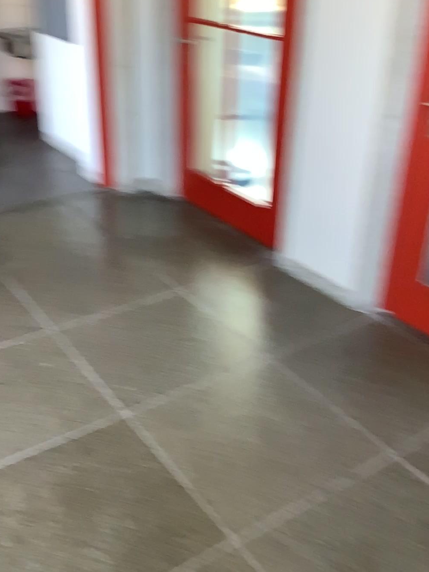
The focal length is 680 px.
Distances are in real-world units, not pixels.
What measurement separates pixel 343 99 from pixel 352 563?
6.20 feet

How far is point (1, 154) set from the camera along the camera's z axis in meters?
4.88

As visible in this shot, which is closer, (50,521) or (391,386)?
(50,521)

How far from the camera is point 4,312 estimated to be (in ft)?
10.2

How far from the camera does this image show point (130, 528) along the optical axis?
2.04 metres

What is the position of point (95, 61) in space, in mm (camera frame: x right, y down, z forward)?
(-738, -1389, 4206)

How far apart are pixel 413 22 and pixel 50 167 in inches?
112

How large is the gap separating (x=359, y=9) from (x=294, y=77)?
517 millimetres

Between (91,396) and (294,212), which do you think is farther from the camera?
(294,212)

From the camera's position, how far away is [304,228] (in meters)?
3.46

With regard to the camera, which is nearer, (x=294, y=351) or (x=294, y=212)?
(x=294, y=351)

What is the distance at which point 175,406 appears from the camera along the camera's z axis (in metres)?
2.55

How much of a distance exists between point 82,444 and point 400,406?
118 centimetres

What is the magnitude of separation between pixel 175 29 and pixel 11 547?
125 inches

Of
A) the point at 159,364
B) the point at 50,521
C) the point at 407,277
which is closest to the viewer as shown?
the point at 50,521

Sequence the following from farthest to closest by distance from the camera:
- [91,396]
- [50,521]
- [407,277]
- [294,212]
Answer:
[294,212] > [407,277] > [91,396] > [50,521]

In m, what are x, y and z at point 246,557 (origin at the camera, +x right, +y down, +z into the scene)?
(0.09, 0.77, 1.95)

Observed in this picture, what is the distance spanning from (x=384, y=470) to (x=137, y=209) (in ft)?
8.19

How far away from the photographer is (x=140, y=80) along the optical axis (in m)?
4.32

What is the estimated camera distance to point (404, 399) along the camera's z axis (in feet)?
8.58

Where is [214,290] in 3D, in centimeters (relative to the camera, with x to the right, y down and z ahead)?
(0, 2, 335)

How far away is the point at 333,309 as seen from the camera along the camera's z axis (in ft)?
10.6

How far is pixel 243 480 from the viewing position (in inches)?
87.3
